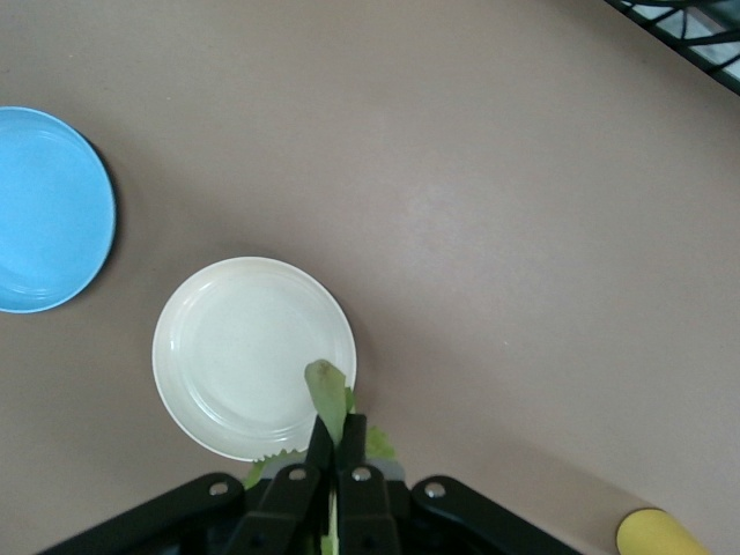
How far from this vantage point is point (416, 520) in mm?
107

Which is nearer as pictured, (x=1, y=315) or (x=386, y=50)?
(x=386, y=50)

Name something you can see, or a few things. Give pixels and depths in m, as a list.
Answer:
- leaf (330, 405): 0.159 m

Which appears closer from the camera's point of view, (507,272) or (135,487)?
(507,272)

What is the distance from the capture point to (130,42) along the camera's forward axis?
438mm

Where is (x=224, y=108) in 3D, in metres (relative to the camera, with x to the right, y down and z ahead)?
(-0.145, -0.168, 0.436)

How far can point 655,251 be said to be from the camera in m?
0.42

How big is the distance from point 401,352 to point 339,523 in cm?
34.8

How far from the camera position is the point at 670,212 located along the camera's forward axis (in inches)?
16.47

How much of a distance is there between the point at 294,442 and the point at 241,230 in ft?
0.70

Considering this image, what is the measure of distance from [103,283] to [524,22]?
48.5 cm

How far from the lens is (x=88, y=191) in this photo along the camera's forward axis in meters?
0.44

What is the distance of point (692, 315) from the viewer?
42.3 cm

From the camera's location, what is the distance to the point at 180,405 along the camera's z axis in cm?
44.0

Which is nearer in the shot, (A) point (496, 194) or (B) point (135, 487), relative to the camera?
(A) point (496, 194)

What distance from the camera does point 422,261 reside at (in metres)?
0.43

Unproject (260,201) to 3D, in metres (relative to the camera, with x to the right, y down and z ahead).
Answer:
(-0.110, -0.077, 0.440)

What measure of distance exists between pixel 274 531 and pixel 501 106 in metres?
0.42
